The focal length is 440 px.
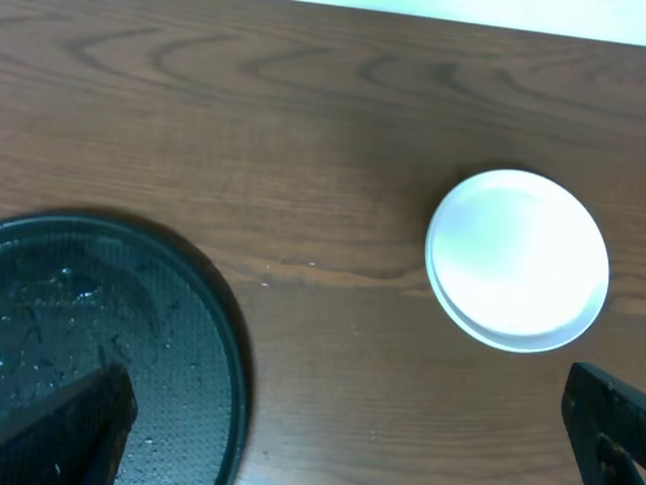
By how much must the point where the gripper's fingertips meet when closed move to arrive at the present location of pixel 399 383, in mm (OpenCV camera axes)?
(69, 100, 319)

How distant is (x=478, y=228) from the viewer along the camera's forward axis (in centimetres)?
44.9

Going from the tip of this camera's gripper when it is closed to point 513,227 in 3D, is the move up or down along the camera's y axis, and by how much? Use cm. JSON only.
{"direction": "up", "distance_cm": 5.1}

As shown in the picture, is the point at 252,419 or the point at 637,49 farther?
the point at 637,49

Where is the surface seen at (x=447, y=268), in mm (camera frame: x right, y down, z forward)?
(127, 27, 439)

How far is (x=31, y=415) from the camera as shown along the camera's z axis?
0.234ft

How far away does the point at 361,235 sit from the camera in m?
0.453

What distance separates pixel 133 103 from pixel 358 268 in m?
0.309

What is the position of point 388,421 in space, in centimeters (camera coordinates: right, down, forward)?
(6.1, 16.6, 40.5)

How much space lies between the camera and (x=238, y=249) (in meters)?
0.448

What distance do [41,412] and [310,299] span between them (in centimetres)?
36.6

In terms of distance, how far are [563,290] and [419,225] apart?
15.9cm

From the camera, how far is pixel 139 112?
0.488 m

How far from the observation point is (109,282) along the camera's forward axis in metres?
0.431

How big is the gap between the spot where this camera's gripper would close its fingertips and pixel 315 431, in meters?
0.338

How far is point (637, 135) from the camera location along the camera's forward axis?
48.9cm

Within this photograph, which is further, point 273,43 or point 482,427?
point 273,43

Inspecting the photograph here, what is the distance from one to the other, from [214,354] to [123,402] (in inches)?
13.09

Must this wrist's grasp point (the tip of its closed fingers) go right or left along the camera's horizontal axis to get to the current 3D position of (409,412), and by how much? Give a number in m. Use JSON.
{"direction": "right", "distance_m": 0.078}

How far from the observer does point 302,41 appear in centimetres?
51.6

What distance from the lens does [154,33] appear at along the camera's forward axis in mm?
516

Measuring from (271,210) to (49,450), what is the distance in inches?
15.47

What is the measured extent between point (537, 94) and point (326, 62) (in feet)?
0.825

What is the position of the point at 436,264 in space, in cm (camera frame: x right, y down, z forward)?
(11.6, 2.2, 43.9)
